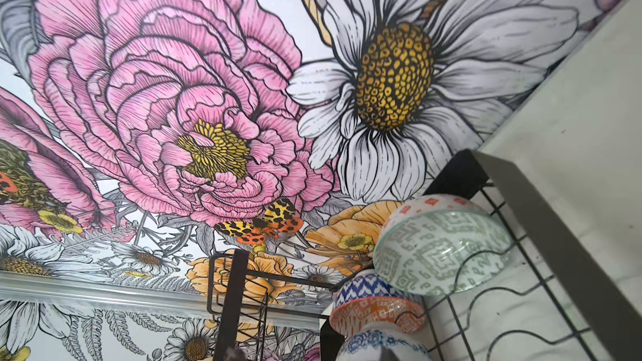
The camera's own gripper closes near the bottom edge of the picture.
On which side, left or right, of the fingers is the blue-white floral bowl near (360, 358)? Format: JSON
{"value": "right"}

How far does the hand need to go straight ahead to be even with the blue-white floral bowl near (360, 358) (cm)? A rough figure will do. Format: JSON
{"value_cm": 12}

